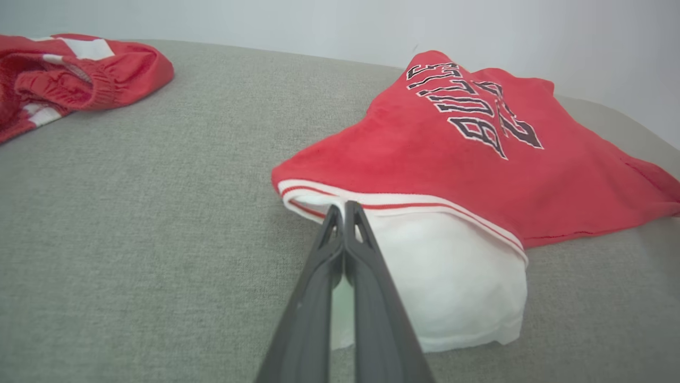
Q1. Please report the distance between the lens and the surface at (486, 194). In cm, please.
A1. It's roughly 20.4 centimetres from the lens.

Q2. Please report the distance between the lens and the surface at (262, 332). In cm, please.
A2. The depth is 13.6 centimetres.

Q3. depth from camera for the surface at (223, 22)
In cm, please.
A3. Roughly 50.7 centimetres.

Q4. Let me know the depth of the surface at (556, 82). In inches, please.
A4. Somewhere near 25.5 inches.

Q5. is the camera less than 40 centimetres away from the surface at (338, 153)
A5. yes

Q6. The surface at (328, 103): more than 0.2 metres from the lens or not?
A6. yes

